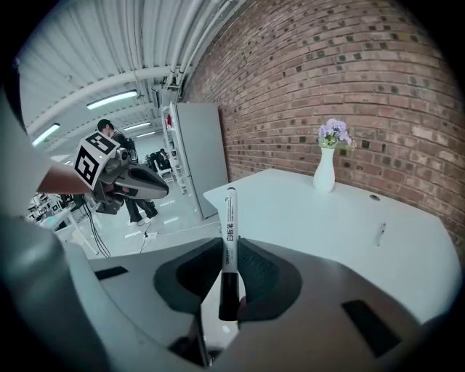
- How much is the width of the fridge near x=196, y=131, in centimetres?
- 58.8 centimetres
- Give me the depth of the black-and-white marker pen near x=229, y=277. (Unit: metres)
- 0.089 metres
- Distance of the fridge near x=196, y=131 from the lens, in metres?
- 1.226 metres
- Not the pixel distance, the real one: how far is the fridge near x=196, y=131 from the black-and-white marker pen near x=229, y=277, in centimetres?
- 140.9 centimetres
